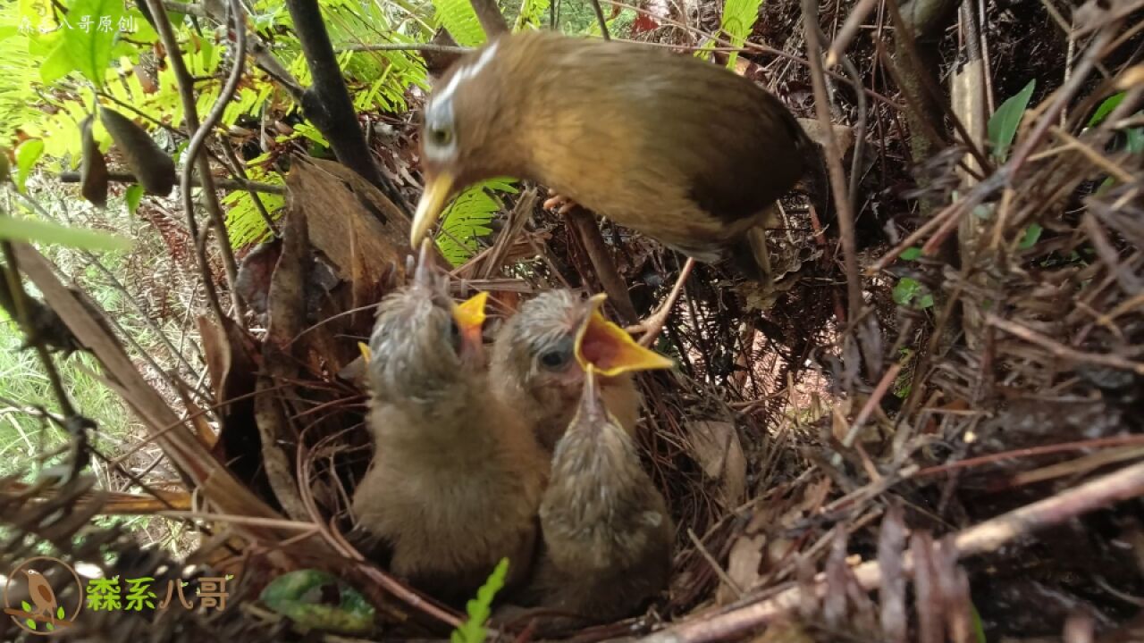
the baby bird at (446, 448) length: 0.089m
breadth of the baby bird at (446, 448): 0.040m
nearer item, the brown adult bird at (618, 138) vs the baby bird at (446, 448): The baby bird
